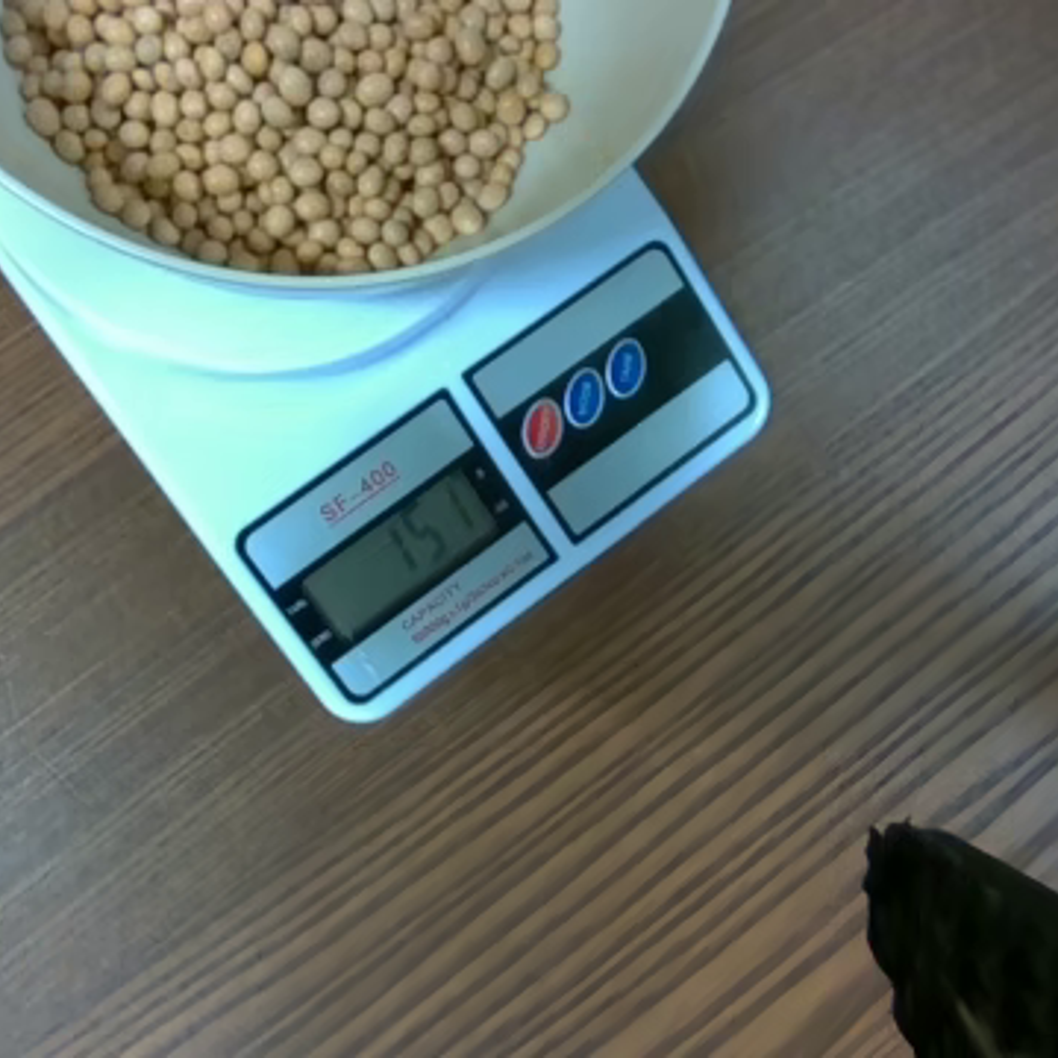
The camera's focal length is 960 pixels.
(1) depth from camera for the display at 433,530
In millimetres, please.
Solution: Approximately 253 mm.
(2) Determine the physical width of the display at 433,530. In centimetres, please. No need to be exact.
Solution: Approximately 2 cm.
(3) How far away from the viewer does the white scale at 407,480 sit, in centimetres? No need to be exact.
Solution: Approximately 25 cm.
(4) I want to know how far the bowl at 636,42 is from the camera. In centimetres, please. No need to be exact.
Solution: Approximately 21 cm.
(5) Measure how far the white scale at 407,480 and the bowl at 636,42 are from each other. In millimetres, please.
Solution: Approximately 115 mm.
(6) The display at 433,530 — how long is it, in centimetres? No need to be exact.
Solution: Approximately 5 cm.
